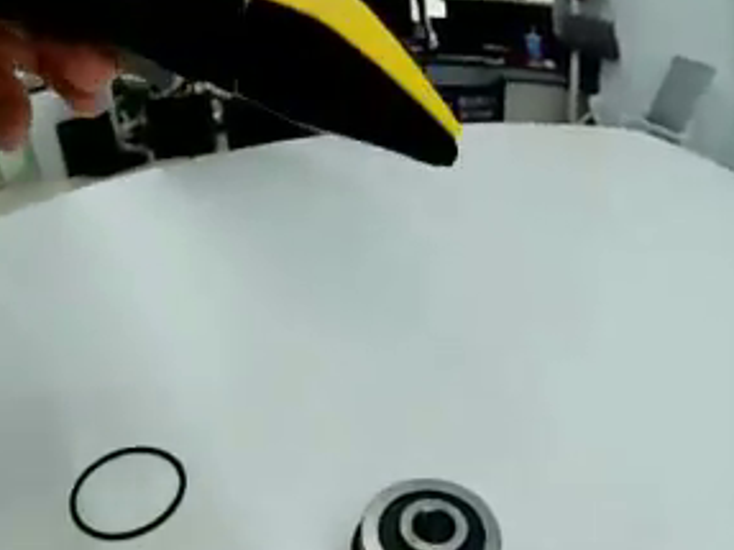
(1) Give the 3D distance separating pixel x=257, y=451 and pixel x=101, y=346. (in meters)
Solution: approx 0.114m
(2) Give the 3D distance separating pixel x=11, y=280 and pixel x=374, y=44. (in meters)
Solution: approx 0.331m
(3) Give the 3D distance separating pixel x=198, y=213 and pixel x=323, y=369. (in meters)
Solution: approx 0.232m
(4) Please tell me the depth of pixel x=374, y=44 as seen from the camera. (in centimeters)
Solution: Approximately 11.2cm.
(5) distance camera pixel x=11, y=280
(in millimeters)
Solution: Depth: 324mm.
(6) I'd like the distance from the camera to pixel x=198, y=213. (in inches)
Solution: Somewhere near 16.3in.
